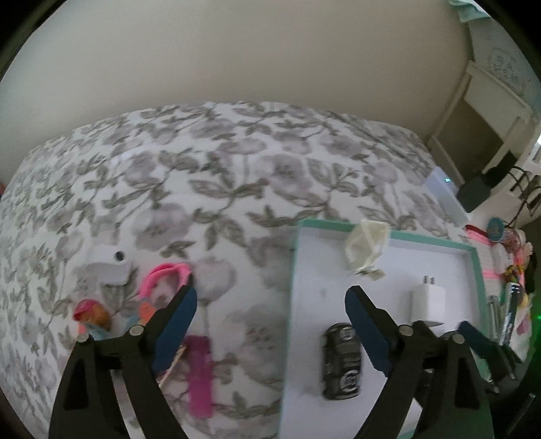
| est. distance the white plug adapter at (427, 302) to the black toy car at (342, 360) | 11.4 centimetres |
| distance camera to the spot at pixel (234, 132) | 30.2 centimetres |
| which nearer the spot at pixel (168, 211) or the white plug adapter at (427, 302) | the white plug adapter at (427, 302) |
